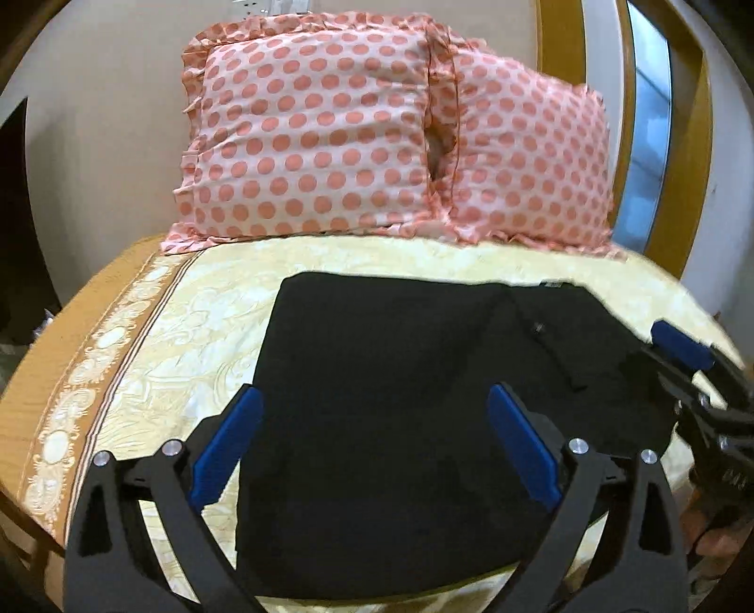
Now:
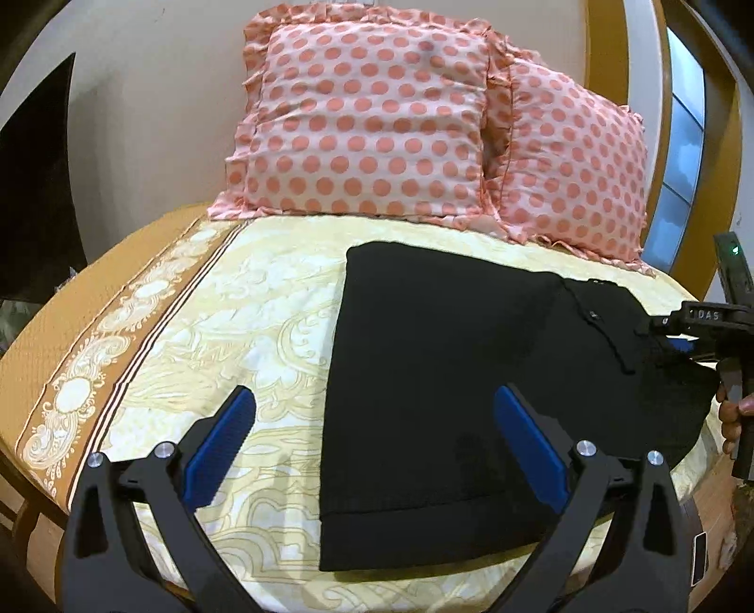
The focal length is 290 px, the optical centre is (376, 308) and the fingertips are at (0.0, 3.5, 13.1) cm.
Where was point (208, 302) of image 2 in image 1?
[157, 350]
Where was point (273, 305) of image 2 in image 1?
[212, 348]
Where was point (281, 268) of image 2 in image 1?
[222, 306]
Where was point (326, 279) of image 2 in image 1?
[261, 315]
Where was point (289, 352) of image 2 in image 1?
[223, 397]
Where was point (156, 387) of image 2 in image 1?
[118, 438]
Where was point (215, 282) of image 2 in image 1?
[163, 327]
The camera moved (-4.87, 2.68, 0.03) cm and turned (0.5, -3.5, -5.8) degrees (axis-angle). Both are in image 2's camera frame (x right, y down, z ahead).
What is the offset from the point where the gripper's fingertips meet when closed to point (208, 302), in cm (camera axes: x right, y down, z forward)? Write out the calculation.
Match in image 1: (157, 350)
Lens distortion: too large to triangulate
Depth by eye ≈ 23.3 cm
Right of the camera ≈ -15.3 cm
Down from the camera ≈ -0.5 cm
Offset = (right, down, depth) − fingertips = (-15.3, -0.5, 23.3) − (0.0, 3.5, 13.1) = (-15.3, -4.0, 10.2) cm
If I closed now, would that point be between the fingertips? no
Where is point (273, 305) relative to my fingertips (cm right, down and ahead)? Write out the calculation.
Match in image 1: (212, 348)
Lens distortion: too large to triangulate
Depth by eye ≈ 23.9 cm
Right of the camera ≈ -8.9 cm
Down from the camera ≈ -0.2 cm
Offset = (right, down, depth) − fingertips = (-8.9, -0.2, 23.9) − (0.0, 3.5, 13.1) = (-8.9, -3.7, 10.8) cm
If I closed now, would that point be between the fingertips? no
